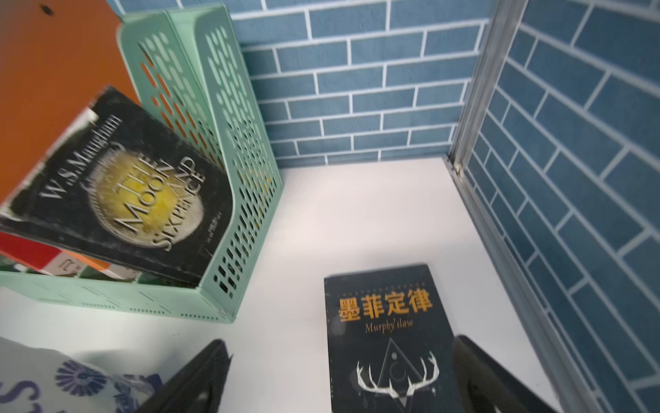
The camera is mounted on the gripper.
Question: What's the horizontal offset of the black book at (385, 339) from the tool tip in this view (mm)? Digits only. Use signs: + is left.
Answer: -63

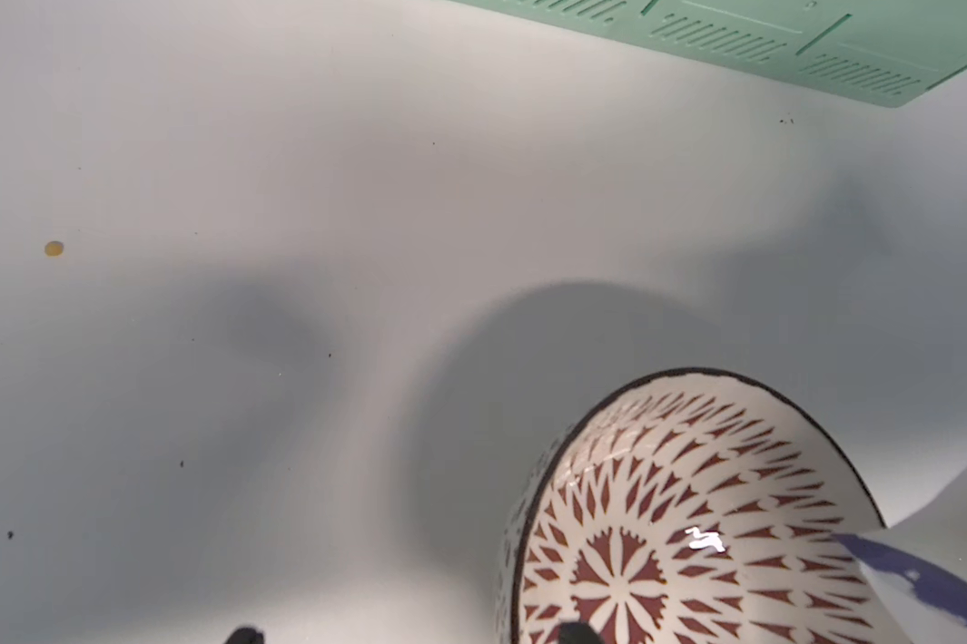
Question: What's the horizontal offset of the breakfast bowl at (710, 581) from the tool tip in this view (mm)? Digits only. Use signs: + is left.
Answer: -93

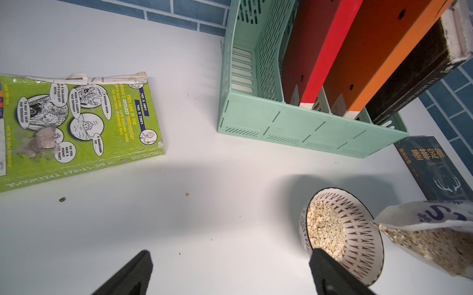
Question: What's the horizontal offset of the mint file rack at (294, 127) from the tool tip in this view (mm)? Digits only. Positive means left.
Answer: -104

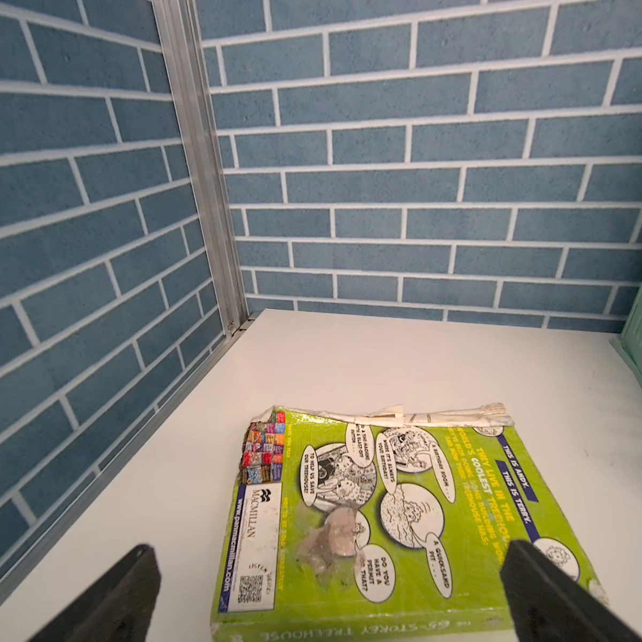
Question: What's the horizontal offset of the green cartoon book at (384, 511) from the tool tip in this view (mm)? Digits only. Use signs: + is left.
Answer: -32

